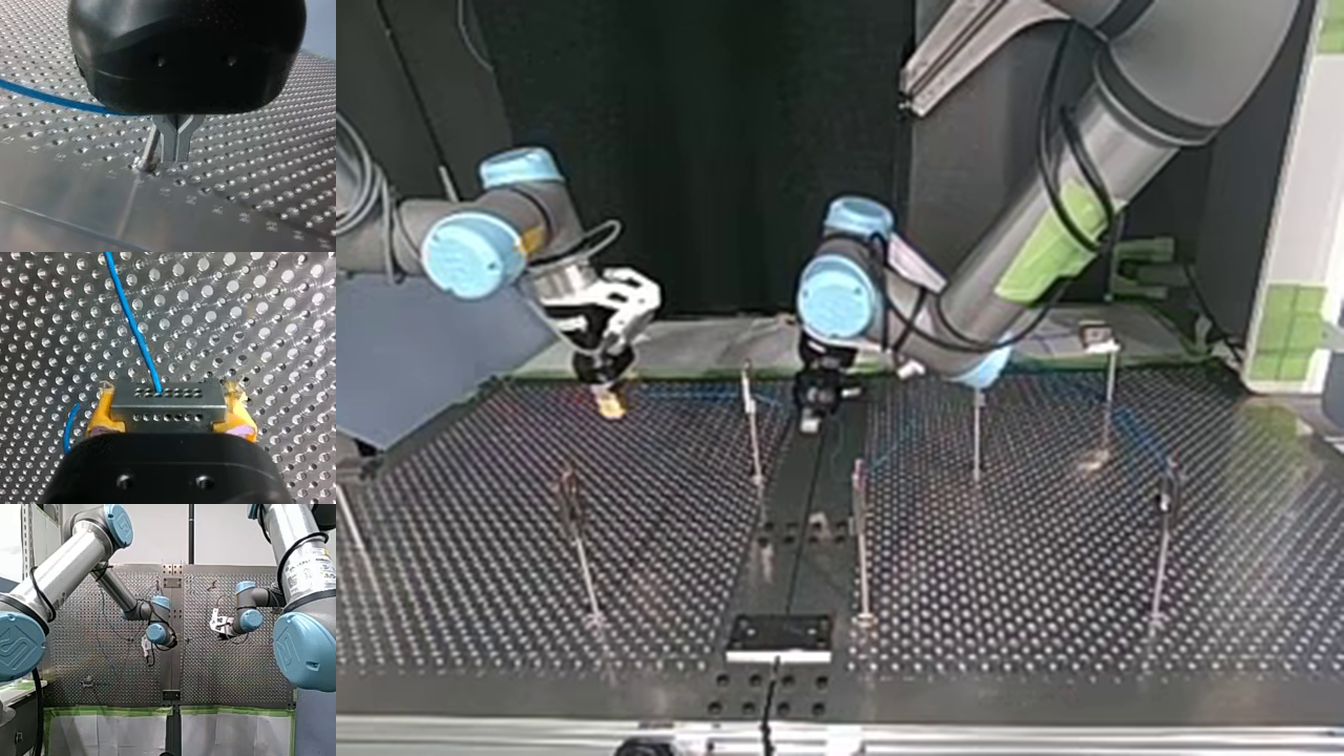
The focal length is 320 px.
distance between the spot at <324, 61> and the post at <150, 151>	67 cm
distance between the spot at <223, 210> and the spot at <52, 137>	14 cm
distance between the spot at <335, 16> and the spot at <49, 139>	107 cm
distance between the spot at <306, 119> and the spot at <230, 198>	23 cm
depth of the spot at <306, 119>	43 cm
